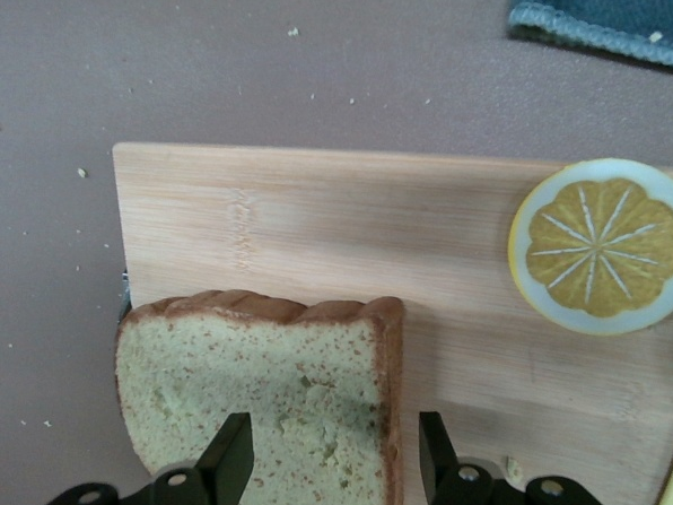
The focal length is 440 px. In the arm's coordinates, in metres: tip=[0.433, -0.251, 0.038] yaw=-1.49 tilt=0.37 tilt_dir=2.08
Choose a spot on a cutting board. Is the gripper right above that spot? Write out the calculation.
Cutting board: pixel (307, 226)
Spot straight below the gripper: (345, 413)
Offset right in the image: about -0.021 m
Offset up in the image: about 0.071 m
Image right, in the arm's axes = (cos(yaw), sin(yaw)) = (cos(-1.49), sin(-1.49)) = (0.081, -0.997)
Image up, in the arm's axes = (-sin(yaw), cos(yaw)) = (0.997, 0.081)
Move = offset right * image right + offset up * image up = -0.021 * (0.081, -0.997) + 0.071 * (0.997, 0.081) = (0.069, 0.027) m
Goal = tip + move = (0.433, -0.251) + (0.069, 0.027) = (0.502, -0.224) m
Distance to move = sqrt(0.069^2 + 0.027^2) = 0.074 m
Lined up (within 0.02 m)? 0.074 >= 0.02, so no
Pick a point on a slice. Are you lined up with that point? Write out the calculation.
Slice: pixel (314, 373)
Spot straight below the gripper: (345, 413)
Offset right in the image: about -0.013 m
Offset up in the image: about 0.015 m
Image right, in the arm's axes = (cos(yaw), sin(yaw)) = (cos(-1.49), sin(-1.49)) = (0.081, -0.997)
Image up, in the arm's axes = (-sin(yaw), cos(yaw)) = (0.997, 0.081)
Move = offset right * image right + offset up * image up = -0.013 * (0.081, -0.997) + 0.015 * (0.997, 0.081) = (0.014, 0.014) m
Goal = tip + move = (0.433, -0.251) + (0.014, 0.014) = (0.447, -0.237) m
Distance to move = sqrt(0.014^2 + 0.014^2) = 0.01980 m
Lined up (within 0.02 m)? 0.01980 < 0.02, so yes
